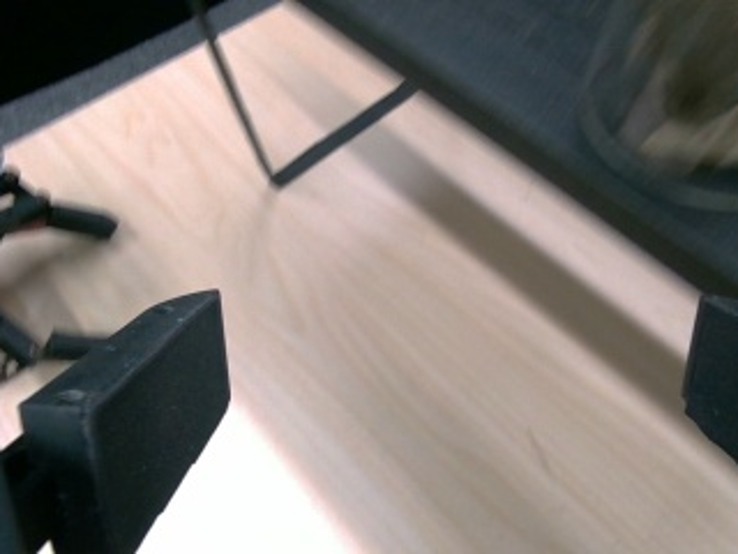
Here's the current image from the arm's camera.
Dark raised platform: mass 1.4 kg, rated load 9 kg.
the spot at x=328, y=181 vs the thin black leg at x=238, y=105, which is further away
spot at x=328, y=181
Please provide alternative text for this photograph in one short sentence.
A slightly blurred view between two black gripper jaws shows a pale surface beneath a dark raised platform.
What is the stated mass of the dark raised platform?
1.4 kg
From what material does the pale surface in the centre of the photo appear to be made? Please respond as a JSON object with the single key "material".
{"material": "wood"}
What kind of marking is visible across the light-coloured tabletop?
Streaky wood grain
